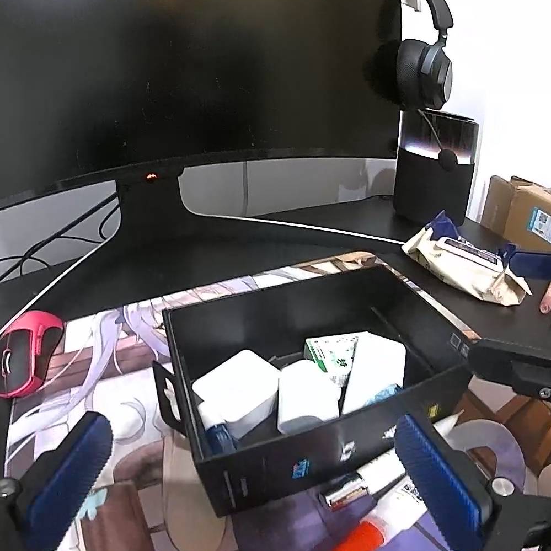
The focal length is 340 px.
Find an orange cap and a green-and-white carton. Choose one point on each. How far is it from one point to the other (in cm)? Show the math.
Orange cap: at (358, 545), depth ≈ 13.9 cm
Green-and-white carton: at (331, 360), depth ≈ 24.3 cm
Difference in the image plane ≈ 8.5 cm
Depth difference = 24.3 - 13.9 = 10.4 cm
Total distance = √(difference in the image plane² + depth difference²) = √(8.5² + 10.4²) = 13.4 cm
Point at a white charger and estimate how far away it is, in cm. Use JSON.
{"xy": [240, 390], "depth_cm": 22.3}
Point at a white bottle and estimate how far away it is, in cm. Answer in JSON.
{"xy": [306, 401], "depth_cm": 19.3}
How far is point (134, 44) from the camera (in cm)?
21.0
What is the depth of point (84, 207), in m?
0.444
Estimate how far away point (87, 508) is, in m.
0.173
